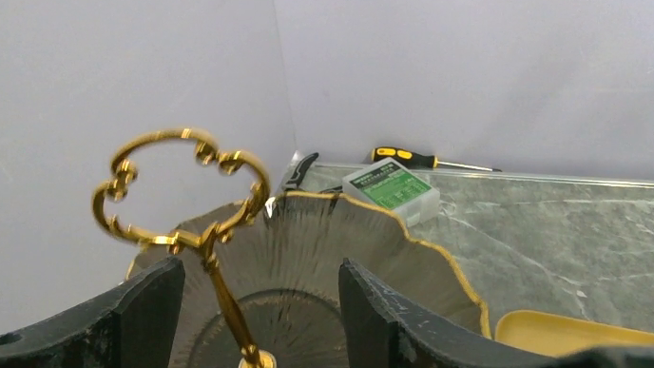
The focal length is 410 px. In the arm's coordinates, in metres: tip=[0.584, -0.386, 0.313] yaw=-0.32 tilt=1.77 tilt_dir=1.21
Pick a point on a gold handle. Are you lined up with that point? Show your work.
Gold handle: pixel (258, 365)
Going straight down, the gripper lands at: (284, 345)
Offset right in the image: about -0.011 m
Offset up in the image: about -0.009 m
Image right, in the arm's axes = (cos(yaw), sin(yaw)) = (cos(-0.32), sin(-0.32)) = (0.949, -0.315)
Image up, in the arm's axes = (-sin(yaw), cos(yaw)) = (0.315, 0.949)
Move = offset right * image right + offset up * image up = -0.011 * (0.949, -0.315) + (-0.009) * (0.315, 0.949) = (-0.013, -0.005) m
Goal = tip + move = (0.584, -0.386) + (-0.013, -0.005) = (0.571, -0.391) m
Distance to move = sqrt((-0.013)^2 + (-0.005)^2) = 0.014 m
Lined up (within 0.02 m)? 0.014 < 0.02, so yes
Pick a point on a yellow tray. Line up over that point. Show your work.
Yellow tray: pixel (544, 333)
Going straight down, the gripper lands at: (284, 345)
Offset right in the image: about 0.223 m
Offset up in the image: about 0.139 m
Image right, in the arm's axes = (cos(yaw), sin(yaw)) = (cos(-0.32), sin(-0.32)) = (0.949, -0.315)
Image up, in the arm's axes = (-sin(yaw), cos(yaw)) = (0.315, 0.949)
Move = offset right * image right + offset up * image up = 0.223 * (0.949, -0.315) + 0.139 * (0.315, 0.949) = (0.255, 0.062) m
Goal = tip + move = (0.584, -0.386) + (0.255, 0.062) = (0.839, -0.324) m
Distance to move = sqrt(0.255^2 + 0.062^2) = 0.262 m
Lined up to begin with (within 0.02 m)? 0.262 >= 0.02, so no
